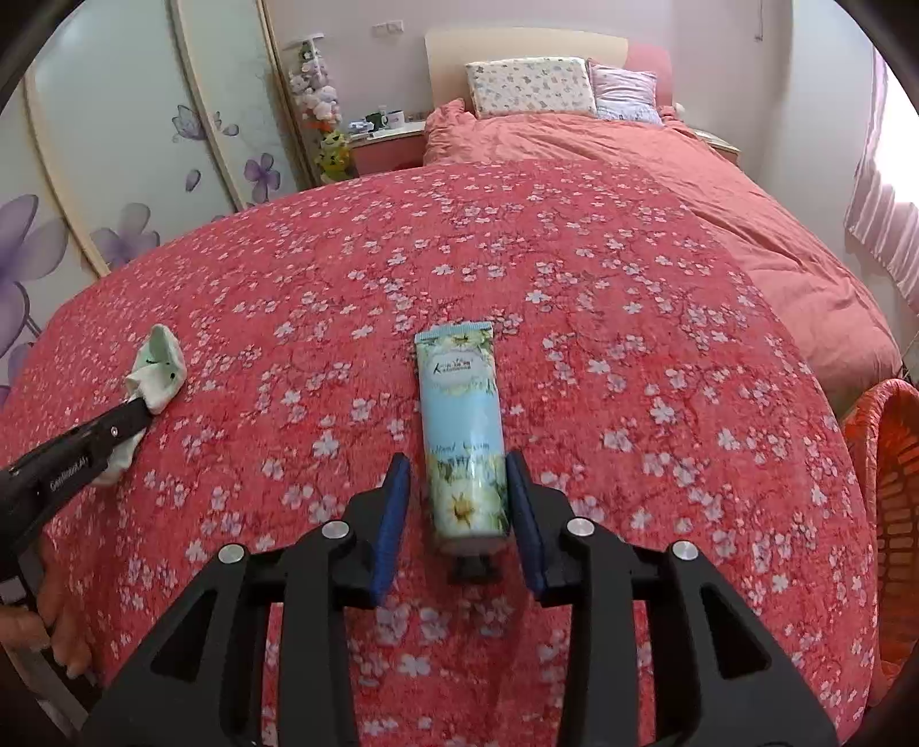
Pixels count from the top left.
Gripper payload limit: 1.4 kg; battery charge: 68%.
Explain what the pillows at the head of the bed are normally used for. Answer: They are normally used to support the head while resting or sleeping.
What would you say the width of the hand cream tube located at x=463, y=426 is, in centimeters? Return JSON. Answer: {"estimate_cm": 2.6}
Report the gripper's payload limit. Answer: 1.4 kg
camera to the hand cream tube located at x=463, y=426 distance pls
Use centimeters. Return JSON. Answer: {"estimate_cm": 11.2}
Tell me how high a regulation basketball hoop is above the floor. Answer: A regulation basketball hoop is 10 feet, or about 3.05 metres, above the floor.
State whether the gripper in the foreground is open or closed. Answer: It is open.
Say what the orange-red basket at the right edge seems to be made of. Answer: The basket seems to be made of plastic.
